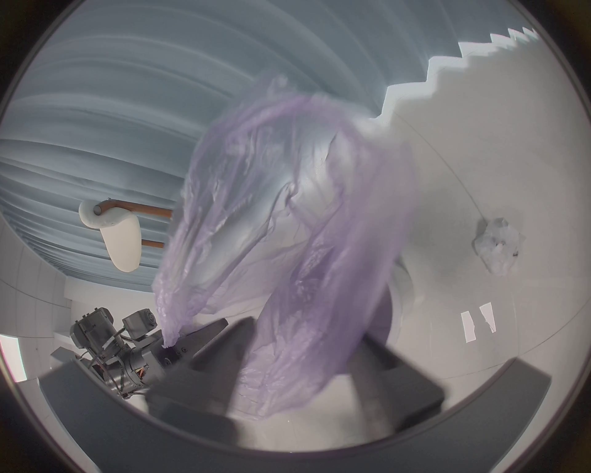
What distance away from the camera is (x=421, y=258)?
0.31 metres

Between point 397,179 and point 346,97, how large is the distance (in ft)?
0.96

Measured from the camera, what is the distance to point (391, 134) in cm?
38.6

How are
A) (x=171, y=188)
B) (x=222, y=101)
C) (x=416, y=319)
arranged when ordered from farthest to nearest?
1. (x=171, y=188)
2. (x=222, y=101)
3. (x=416, y=319)

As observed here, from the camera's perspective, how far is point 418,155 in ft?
1.07

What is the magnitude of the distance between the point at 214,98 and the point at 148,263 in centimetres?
165.2

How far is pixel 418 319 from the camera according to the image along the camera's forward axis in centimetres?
28.2

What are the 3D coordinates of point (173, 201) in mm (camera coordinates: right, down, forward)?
(-532, -157, 590)

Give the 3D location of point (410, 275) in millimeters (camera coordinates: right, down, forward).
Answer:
(274, 88, 320)

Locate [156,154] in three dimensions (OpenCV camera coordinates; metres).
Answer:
(-0.463, -0.279, 0.390)

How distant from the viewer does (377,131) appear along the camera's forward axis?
41.8 cm

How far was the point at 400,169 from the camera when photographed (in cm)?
36.5

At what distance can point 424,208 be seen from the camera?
31.2 cm

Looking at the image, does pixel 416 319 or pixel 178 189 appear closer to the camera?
pixel 416 319

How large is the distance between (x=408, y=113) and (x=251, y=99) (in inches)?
18.66

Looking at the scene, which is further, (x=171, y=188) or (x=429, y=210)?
(x=171, y=188)

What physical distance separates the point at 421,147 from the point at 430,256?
0.934ft

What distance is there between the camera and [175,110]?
0.30m

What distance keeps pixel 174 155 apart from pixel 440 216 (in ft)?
2.60

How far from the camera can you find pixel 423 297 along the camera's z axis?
11.28 inches

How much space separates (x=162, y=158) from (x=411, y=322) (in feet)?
2.83

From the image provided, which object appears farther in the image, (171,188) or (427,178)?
(171,188)

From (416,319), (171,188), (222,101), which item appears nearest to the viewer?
(416,319)
